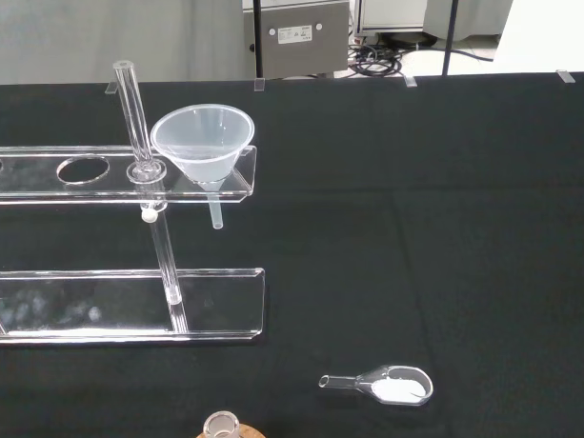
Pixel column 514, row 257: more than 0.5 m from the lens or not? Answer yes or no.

Yes

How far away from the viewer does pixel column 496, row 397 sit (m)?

It's about 0.560 m away.

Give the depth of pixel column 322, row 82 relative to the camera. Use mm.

Estimated at 1050 mm.

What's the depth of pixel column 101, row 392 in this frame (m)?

0.567 m.

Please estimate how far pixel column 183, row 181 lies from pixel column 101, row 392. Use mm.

They're about 226 mm apart.

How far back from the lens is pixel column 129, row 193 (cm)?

I'd estimate 50.6 cm.

